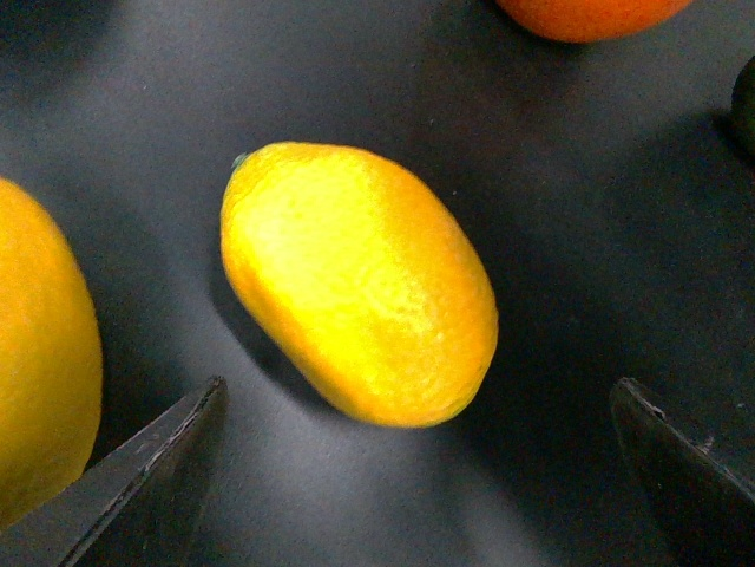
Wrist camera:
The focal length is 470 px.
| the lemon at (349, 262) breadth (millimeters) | 50 |
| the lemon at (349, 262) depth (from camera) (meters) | 0.094 |
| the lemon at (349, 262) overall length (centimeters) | 7.6 |
